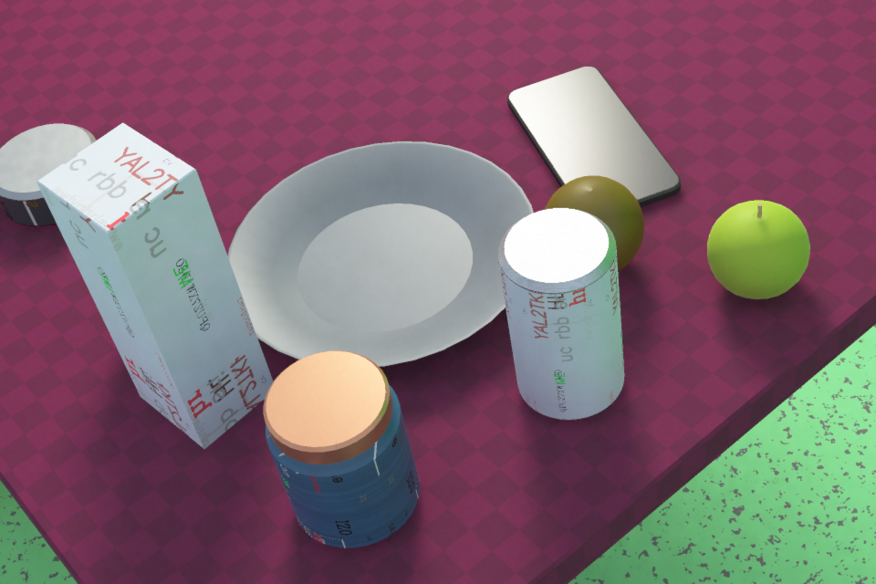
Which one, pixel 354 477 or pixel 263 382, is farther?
pixel 263 382

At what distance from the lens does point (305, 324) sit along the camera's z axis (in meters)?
0.892

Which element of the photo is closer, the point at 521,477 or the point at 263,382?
the point at 521,477

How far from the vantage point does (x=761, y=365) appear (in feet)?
2.710

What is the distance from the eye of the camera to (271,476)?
0.821m

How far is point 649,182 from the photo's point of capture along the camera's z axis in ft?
3.076

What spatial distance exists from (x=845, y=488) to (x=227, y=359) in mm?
1051

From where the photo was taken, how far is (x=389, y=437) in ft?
2.394

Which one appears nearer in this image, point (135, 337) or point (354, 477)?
point (354, 477)

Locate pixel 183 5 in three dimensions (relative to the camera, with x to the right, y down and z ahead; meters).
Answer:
(-0.223, -0.251, 1.184)

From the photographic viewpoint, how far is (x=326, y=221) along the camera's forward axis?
96.1 cm

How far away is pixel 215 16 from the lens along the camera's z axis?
1.166 m

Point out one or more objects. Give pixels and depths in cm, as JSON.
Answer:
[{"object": "jar", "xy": [341, 449], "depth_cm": 70.9}, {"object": "box", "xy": [161, 280], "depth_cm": 74.8}]

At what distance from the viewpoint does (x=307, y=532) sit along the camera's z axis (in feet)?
2.562

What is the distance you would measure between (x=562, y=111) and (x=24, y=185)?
1.315 ft

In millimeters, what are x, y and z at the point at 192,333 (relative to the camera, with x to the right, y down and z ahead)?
(-143, 24, 786)

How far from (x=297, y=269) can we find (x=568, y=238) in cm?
25.0

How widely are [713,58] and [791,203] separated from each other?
6.62 inches
